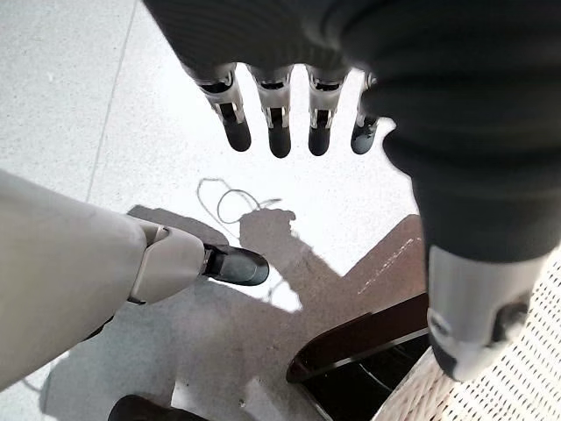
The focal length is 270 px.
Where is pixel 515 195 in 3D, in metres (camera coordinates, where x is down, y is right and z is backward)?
(-0.006, 0.046, -0.055)

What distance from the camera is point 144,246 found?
231 millimetres

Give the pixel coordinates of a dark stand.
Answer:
(368,351)

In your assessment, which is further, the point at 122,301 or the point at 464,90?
the point at 122,301

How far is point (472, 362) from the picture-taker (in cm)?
9.2

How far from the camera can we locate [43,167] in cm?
48.8

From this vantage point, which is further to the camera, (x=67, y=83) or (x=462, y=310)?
(x=67, y=83)

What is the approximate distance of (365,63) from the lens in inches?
2.38

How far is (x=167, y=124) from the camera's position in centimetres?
53.2

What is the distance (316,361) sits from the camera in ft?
1.549

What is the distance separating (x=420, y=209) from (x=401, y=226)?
57.2 cm

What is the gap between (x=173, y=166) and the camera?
1.730 feet

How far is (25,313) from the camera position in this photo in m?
0.157

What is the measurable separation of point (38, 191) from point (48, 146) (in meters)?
0.452

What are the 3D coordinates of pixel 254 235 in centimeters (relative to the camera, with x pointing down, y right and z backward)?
(1.9, -6.4, -54.6)

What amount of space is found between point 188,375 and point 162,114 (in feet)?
1.624

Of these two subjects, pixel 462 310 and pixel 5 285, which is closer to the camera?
pixel 462 310

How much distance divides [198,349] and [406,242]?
0.475 metres
